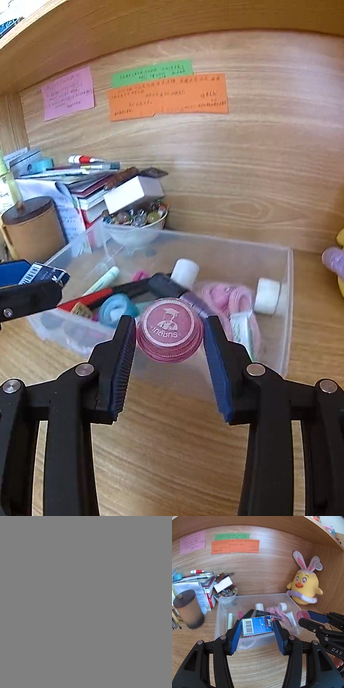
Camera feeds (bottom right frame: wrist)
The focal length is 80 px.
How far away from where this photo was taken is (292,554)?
1.119 feet

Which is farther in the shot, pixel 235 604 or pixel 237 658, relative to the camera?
pixel 235 604

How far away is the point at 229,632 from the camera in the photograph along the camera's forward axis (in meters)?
0.089

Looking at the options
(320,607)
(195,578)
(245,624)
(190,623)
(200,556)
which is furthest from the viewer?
(320,607)

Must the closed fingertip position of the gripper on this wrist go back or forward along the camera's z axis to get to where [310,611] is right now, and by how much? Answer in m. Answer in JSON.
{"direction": "forward", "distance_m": 0.023}

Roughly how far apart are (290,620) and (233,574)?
30.2 centimetres

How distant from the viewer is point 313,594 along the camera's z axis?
0.316m

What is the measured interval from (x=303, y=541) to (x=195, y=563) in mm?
556

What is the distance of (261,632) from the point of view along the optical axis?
113 mm

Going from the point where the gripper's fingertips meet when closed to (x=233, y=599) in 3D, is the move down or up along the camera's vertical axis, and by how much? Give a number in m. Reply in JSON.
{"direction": "up", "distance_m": 0.043}

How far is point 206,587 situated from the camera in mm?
235

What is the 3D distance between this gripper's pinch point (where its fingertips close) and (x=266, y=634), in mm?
53

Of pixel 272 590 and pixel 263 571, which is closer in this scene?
pixel 263 571

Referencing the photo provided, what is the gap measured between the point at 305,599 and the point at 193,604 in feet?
1.364

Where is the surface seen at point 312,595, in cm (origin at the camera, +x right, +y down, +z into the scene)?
(25.1, -2.7, 31.6)

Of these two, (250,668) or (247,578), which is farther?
(247,578)

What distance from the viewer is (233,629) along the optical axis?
0.092 m

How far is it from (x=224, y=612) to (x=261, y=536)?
0.349 metres

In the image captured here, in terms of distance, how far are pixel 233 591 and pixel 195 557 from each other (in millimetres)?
249

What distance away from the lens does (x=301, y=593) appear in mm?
325

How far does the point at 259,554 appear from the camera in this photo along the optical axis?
0.318 m

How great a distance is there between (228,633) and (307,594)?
1.156ft

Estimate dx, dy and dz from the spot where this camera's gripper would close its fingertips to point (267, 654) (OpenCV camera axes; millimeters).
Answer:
(27, 111, 59)

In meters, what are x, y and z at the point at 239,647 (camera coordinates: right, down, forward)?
(-0.044, 0.111, 0.174)

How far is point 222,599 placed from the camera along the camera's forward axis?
0.836 ft

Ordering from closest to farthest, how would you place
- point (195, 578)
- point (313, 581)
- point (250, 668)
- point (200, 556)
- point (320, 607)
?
point (250, 668) → point (195, 578) → point (200, 556) → point (313, 581) → point (320, 607)

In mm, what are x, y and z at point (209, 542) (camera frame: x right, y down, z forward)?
(-201, -249, 223)
